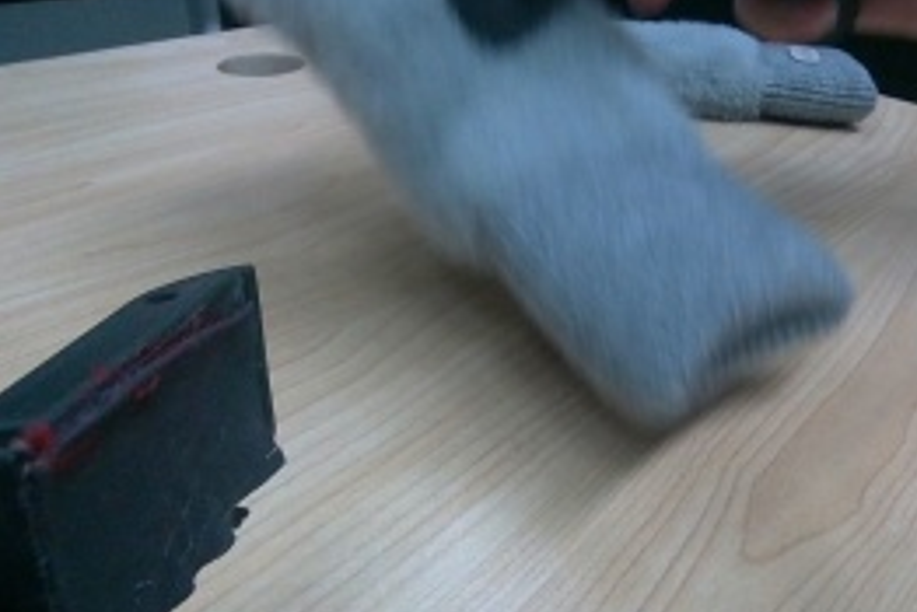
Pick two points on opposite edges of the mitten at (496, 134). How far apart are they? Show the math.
Real span ≈ 7.6 cm
Edge pixels: (411, 212), (618, 24)
Span in pixels = √((618 − 411)² + (212 − 24)²) = 280 px
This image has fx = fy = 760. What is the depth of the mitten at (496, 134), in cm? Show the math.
Depth = focal length × real span ÷ span in pixels = 760 × 7.6 ÷ 280 = 20.6 cm
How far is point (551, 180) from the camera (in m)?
0.189
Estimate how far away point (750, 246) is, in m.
0.193
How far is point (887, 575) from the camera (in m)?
0.159
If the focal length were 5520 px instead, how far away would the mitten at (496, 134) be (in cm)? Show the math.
Depth = focal length × real span ÷ span in pixels = 5520 × 7.6 ÷ 280 = 149.8 cm
